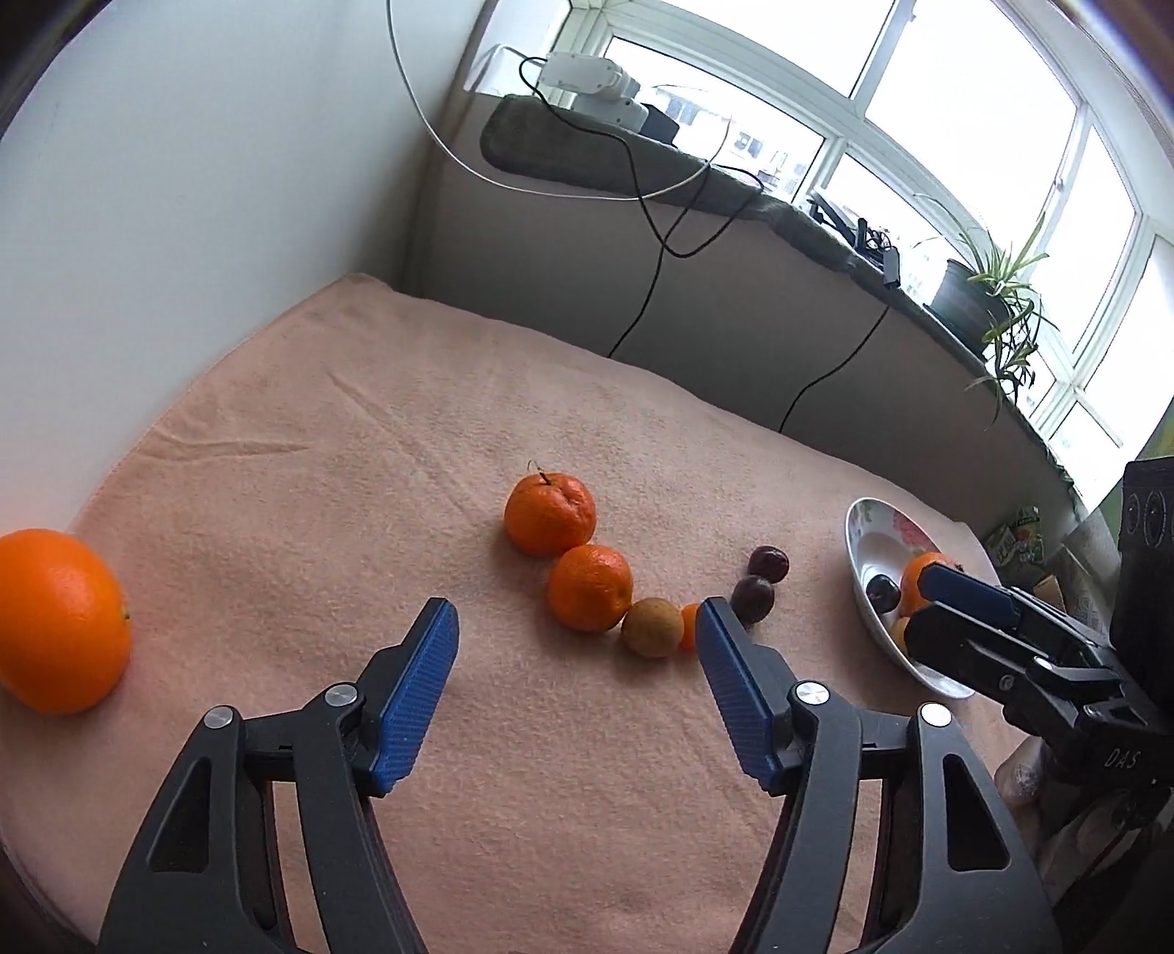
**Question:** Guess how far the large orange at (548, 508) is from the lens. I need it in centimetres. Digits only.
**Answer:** 19.1

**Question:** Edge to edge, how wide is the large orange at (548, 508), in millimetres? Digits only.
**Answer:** 40

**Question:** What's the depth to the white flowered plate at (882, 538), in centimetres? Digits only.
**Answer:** 30.6

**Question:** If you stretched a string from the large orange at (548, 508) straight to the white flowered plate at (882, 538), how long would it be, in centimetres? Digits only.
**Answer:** 28.6

